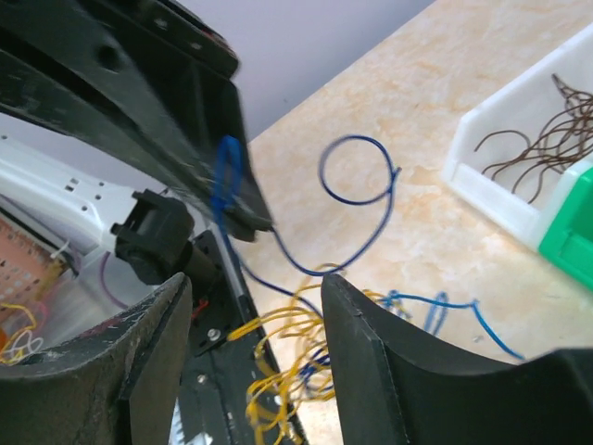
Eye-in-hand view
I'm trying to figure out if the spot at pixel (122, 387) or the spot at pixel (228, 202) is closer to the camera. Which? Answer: the spot at pixel (122, 387)
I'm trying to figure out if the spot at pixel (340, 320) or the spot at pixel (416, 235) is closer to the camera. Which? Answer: the spot at pixel (340, 320)
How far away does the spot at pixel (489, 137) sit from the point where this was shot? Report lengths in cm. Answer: 38.7 centimetres
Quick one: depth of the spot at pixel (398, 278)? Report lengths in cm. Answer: 39.9 centimetres
